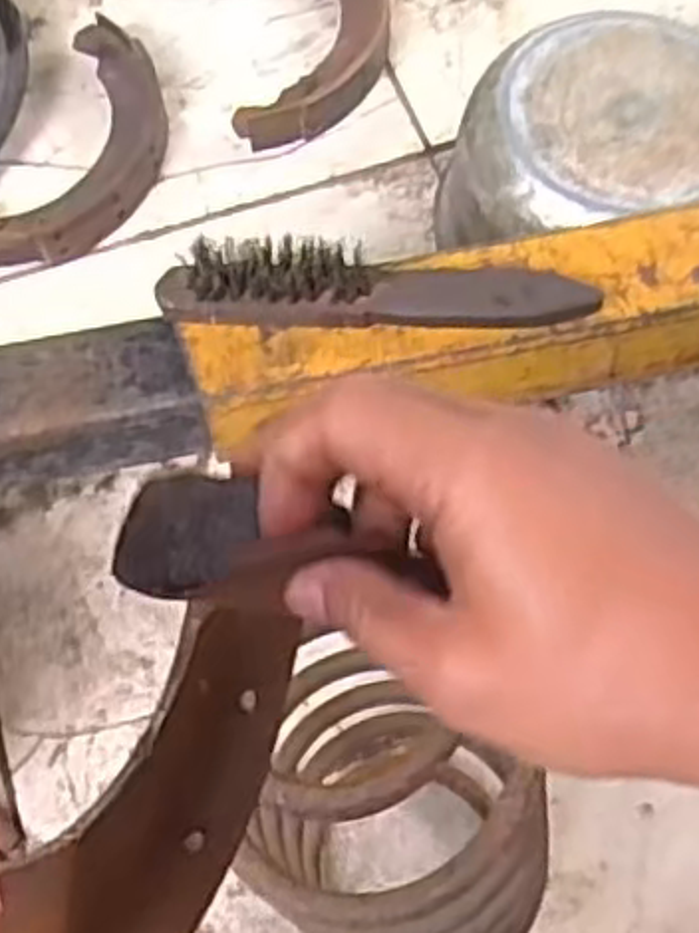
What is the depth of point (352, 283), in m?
0.627
